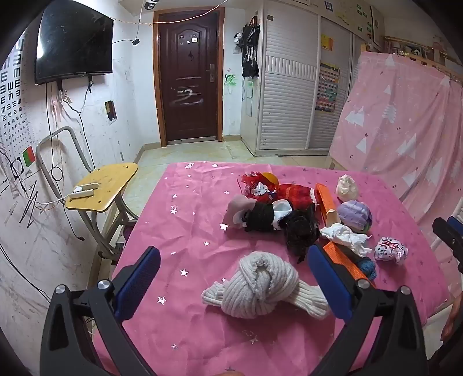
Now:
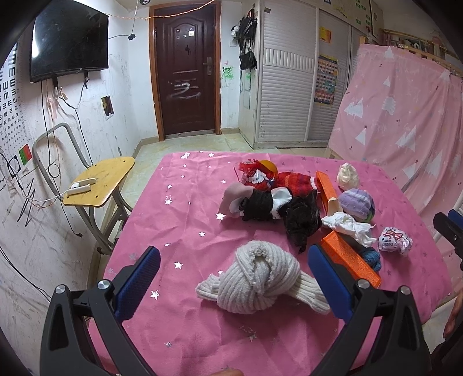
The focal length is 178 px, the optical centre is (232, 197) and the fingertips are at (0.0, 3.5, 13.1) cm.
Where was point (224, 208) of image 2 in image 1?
[228, 219]
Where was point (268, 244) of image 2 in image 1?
[269, 255]
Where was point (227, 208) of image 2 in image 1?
[231, 219]
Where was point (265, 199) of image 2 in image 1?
[267, 212]
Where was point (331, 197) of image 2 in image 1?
[330, 209]
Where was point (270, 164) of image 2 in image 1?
[272, 176]
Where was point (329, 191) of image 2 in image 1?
[328, 203]
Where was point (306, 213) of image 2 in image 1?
[305, 225]
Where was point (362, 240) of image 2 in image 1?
[358, 250]
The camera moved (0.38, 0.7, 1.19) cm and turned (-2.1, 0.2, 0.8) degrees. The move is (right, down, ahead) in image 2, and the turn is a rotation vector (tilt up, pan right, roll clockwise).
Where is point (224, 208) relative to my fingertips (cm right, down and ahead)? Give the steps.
Same point in image 1: (228, 219)
Lens distortion: small
Corrected for the turn = (228, 219) rotated by (2.1, -0.2, -0.8) degrees = (228, 212)
Shift in x = 228 - 224 = 4 px, too small to triangulate
Estimated depth ~ 21.8 cm
Right of the camera = (x - centre x) * depth / focal length = (224 - 232) * 21.8 / 178 = -1.0 cm
Down from the camera = (y - centre y) * depth / focal length = (208 - 197) * 21.8 / 178 = 1.3 cm
Offset = (right, down, depth) - fingertips = (-1.0, 1.3, 21.8) - (0.0, 3.5, 13.1) = (-1.0, -2.2, 8.7) cm
Between the fingers? no
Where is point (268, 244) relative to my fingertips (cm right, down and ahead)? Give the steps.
Same point in image 1: (269, 255)
Lens distortion: small
Corrected for the turn = (269, 255) rotated by (2.1, -0.2, -0.8) degrees = (269, 247)
Shift in y = 247 - 244 = 3 px, too small to triangulate
Estimated depth ~ 14.0 cm
Right of the camera = (x - centre x) * depth / focal length = (268 - 232) * 14.0 / 178 = 2.8 cm
Down from the camera = (y - centre y) * depth / focal length = (244 - 197) * 14.0 / 178 = 3.7 cm
Offset = (right, down, depth) - fingertips = (2.8, 3.7, 14.0) - (0.0, 3.5, 13.1) = (2.8, 0.2, 0.9) cm
Between the fingers? maybe
